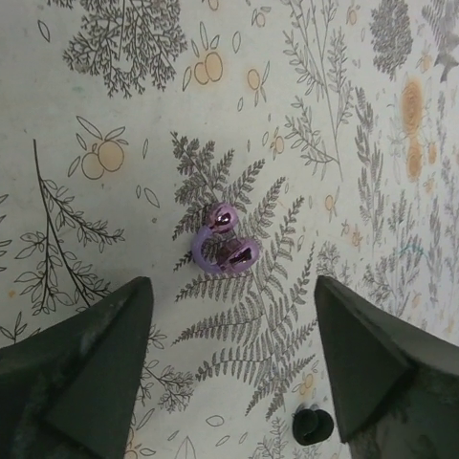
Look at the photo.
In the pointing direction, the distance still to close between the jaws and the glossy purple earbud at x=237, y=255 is 0.021 metres.
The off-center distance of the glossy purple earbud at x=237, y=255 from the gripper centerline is 0.002 metres right.
